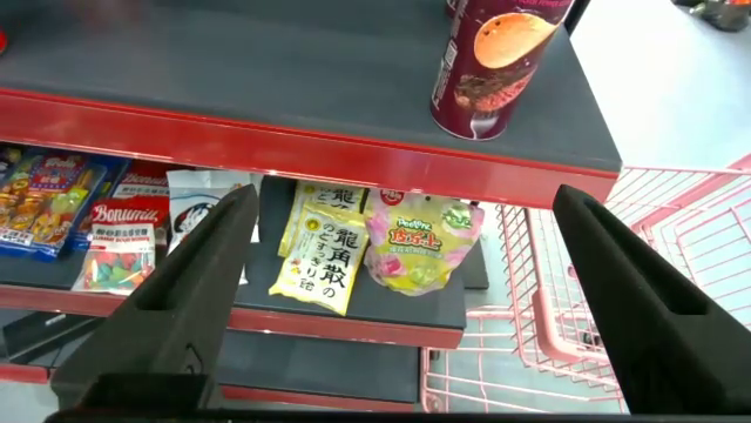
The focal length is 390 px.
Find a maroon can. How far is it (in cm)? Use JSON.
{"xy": [501, 29], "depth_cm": 23.4}
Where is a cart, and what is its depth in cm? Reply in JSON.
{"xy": [684, 207], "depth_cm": 69.4}
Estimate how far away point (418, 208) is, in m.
0.568
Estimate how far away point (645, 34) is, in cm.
241.9
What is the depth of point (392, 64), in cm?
35.6
